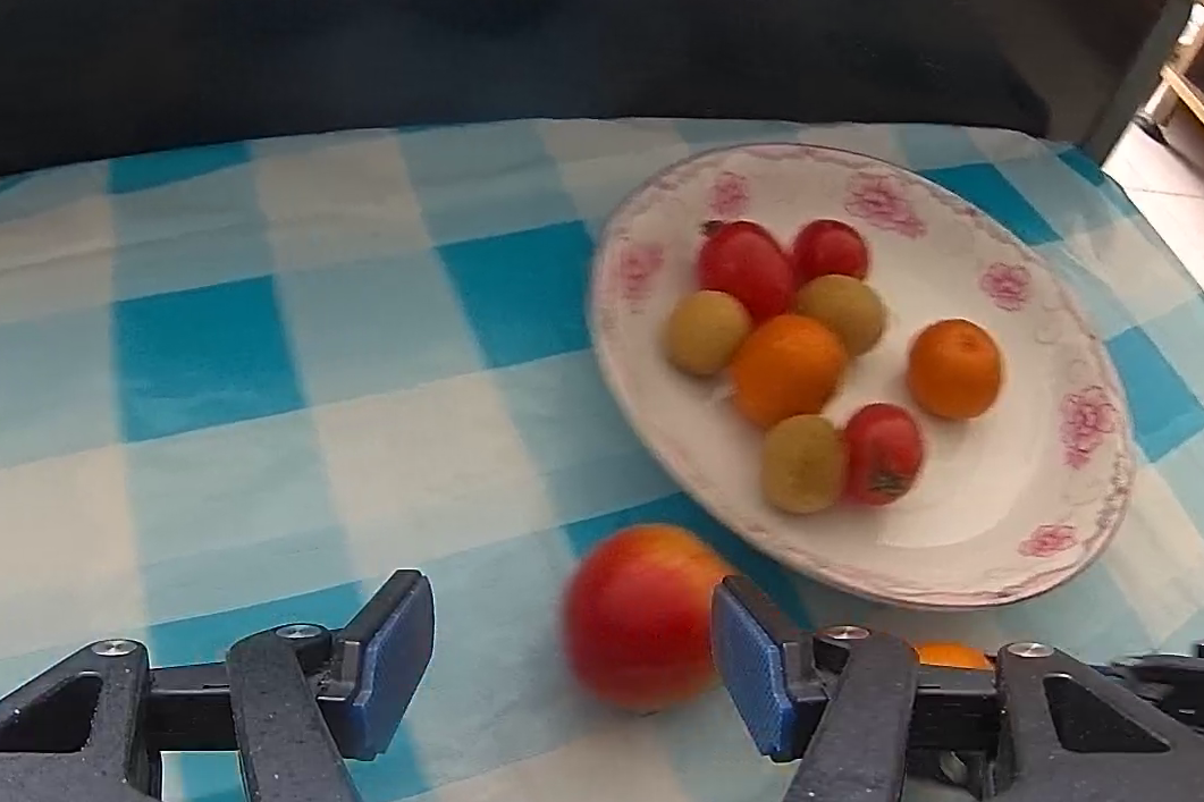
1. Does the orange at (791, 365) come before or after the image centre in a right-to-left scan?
before
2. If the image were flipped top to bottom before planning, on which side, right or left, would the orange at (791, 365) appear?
right
